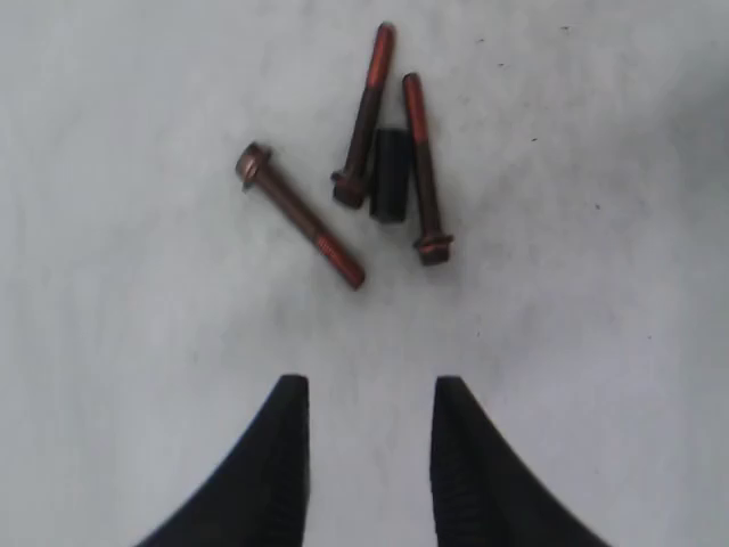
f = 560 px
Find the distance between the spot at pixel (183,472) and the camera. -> 0.26 metres
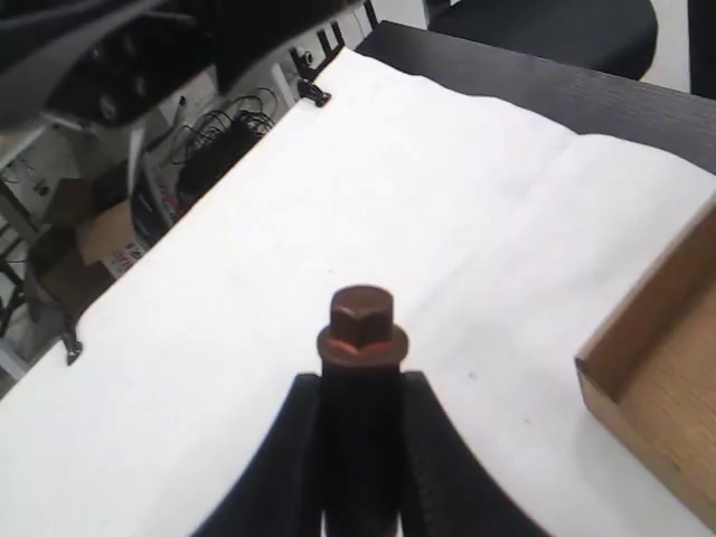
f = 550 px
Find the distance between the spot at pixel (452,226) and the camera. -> 0.45 metres
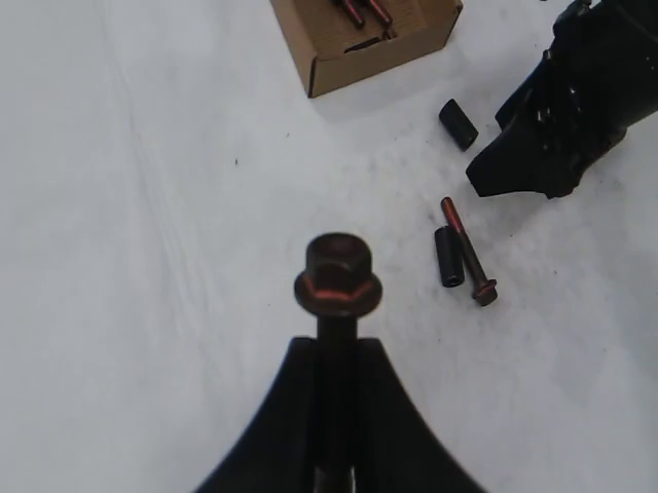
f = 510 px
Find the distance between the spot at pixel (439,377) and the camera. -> 0.34 metres
